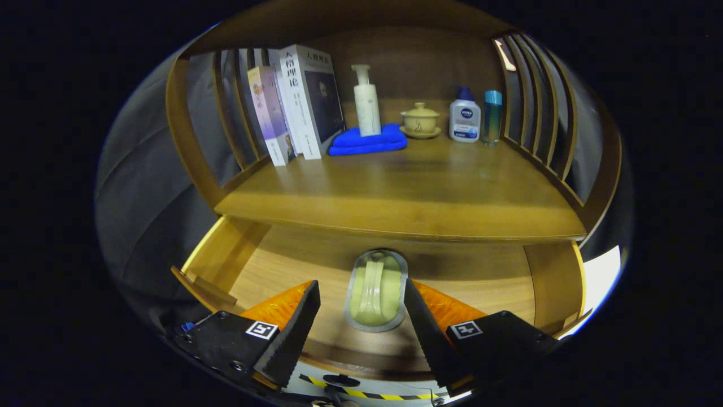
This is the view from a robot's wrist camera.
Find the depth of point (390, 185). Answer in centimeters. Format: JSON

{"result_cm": 21.3}

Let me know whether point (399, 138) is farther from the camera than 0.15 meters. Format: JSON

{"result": true}

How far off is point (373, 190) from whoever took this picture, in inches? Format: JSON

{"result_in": 8.2}

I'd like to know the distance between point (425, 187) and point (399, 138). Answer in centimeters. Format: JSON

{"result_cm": 13.8}

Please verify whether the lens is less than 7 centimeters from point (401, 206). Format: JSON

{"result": false}

